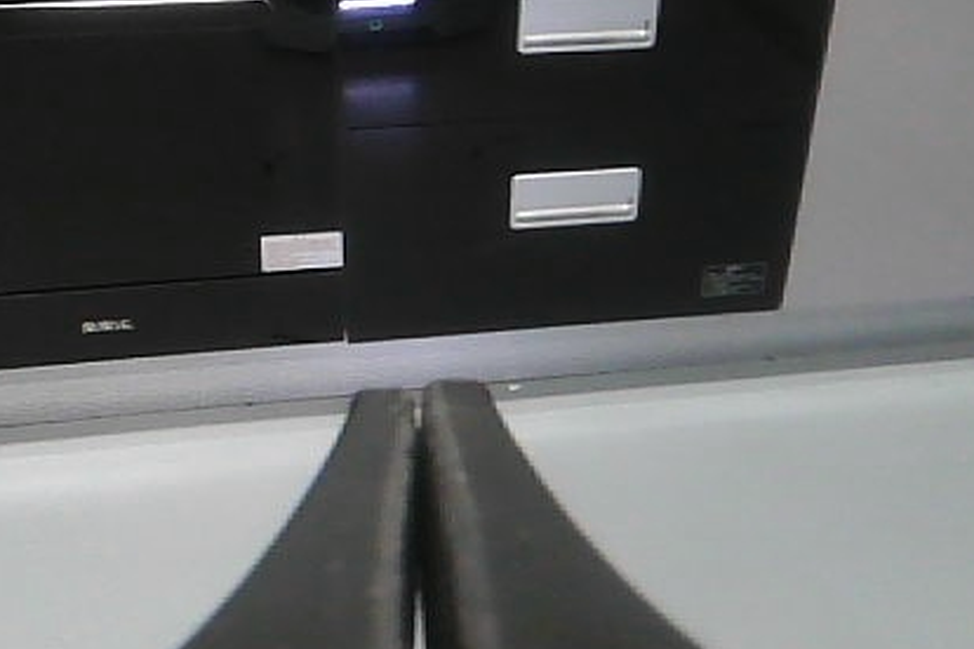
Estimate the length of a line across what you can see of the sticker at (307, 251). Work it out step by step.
True size ≈ 10.0 cm
Opposite edges: (261, 254), (341, 249)
Size in pixels = √((341 - 261)² + (254 - 249)²) = 80 px
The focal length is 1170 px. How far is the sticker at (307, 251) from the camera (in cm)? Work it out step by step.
Depth = focal length × true size / size in pixels = 1170 × 10.0 / 80 = 146.2 cm
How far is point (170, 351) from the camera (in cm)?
152.1
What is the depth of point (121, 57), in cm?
130.2
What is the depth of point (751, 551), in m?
1.420
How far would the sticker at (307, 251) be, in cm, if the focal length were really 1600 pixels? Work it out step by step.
Depth = focal length × true size / size in pixels = 1600 × 10.0 / 80 = 200.0 cm
